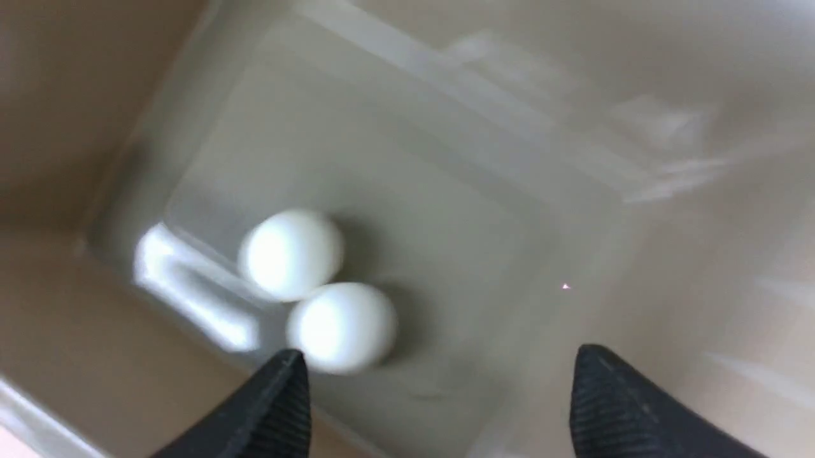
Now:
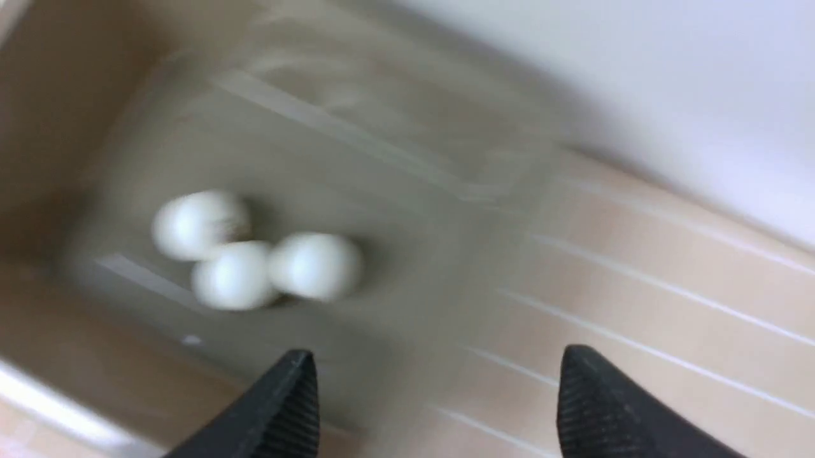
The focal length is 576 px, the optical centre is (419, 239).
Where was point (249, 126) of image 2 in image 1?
[343, 71]
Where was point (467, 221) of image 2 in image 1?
[629, 223]
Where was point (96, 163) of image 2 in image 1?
[150, 108]
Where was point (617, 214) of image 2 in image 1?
out of view
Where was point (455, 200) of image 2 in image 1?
[615, 194]
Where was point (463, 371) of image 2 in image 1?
hidden
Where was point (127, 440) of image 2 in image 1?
out of view
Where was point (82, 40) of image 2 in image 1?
out of view
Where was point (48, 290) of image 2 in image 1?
[89, 265]
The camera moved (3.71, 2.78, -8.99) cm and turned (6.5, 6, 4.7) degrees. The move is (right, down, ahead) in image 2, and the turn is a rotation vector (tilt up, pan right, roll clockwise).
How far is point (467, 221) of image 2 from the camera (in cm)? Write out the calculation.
In image 1: (629, 223)
Lens distortion: small
Corrected for the turn = (629, 223) rotated by (-6.5, -6, -4.7) degrees = (564, 274)
Parallax in x = 564 − 467 = 97 px
Pixels from centre = 564 − 419 = 145 px
Depth = (focal length × move right − pixels from centre × move ahead) / parallax = (576 × 3.71 − 145 × (-8.99)) / 97 = (2136.96 − (-1303.55)) / 97 = 3440.51 / 97 = 35.5 cm
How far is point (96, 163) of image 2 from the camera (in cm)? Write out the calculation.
In image 1: (150, 108)
Lens distortion: small
Corrected for the turn = (150, 108) rotated by (-6.5, -6, -4.7) degrees = (70, 195)
Parallax in y = 195 − 163 = 32 px
Pixels from centre = 195 − 239 = -44 px
Depth = (focal length × move down − pixels from centre × move ahead) / parallax = (576 × 2.78 − (-44) × (-8.99)) / 32 = (1601.28 − 395.56) / 32 = 1205.72 / 32 = 37.7 cm
